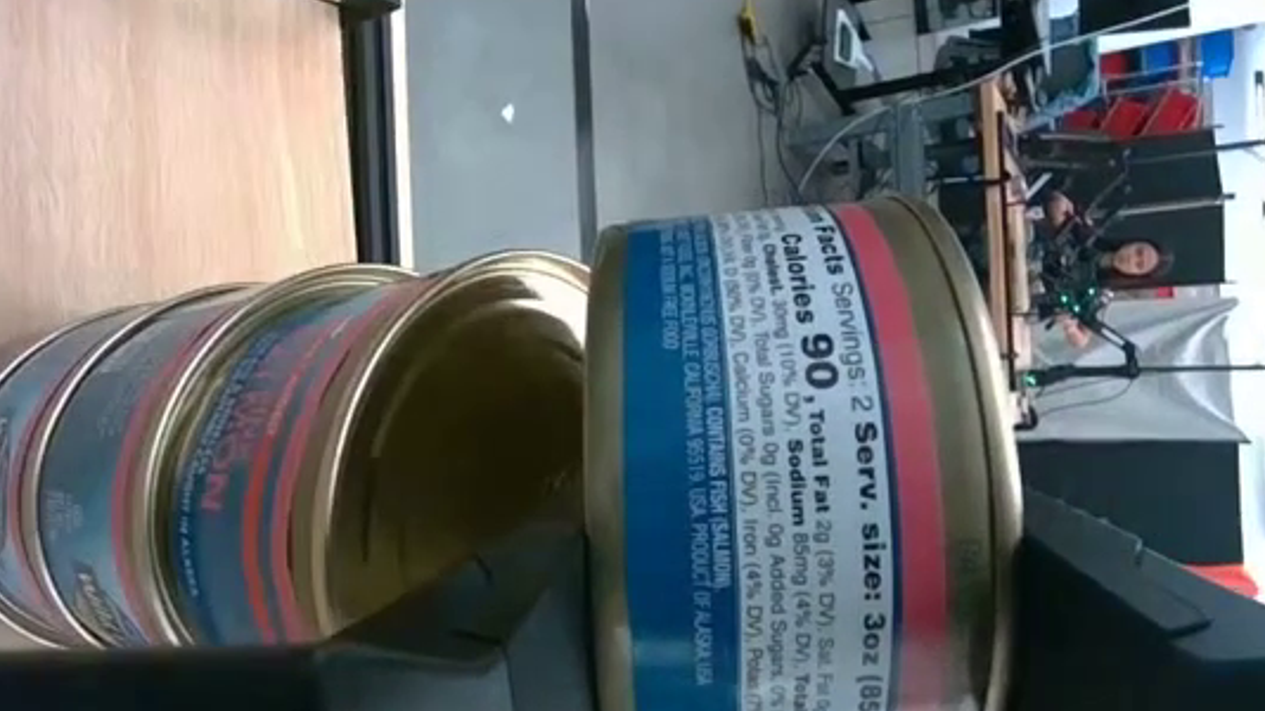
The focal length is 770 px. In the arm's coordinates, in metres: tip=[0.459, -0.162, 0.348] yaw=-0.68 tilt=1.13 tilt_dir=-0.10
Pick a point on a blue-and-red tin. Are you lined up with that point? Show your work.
Blue-and-red tin: pixel (799, 494)
Going straight down, the gripper lands at: (92, 480)
Offset right in the image ~ -0.028 m (as if seen from straight overhead; perspective puts the point's pixel right of the landing spot)
Offset up in the image ~ -0.001 m
Image right, in the arm's axes = (cos(yaw), sin(yaw)) = (cos(-0.68), sin(-0.68)) = (0.778, -0.629)
Image up, in the arm's axes = (-sin(yaw), cos(yaw)) = (0.629, 0.778)
Move = offset right * image right + offset up * image up = -0.028 * (0.778, -0.629) + (-0.001) * (0.629, 0.778) = (-0.022, 0.017) m
Target = tip + move = (0.459, -0.162) + (-0.022, 0.017) = (0.437, -0.145) m
Distance to move = sqrt((-0.022)**2 + 0.017**2) = 0.028 m
Lined up (within 0.02 m)? 0.028 >= 0.02, so no
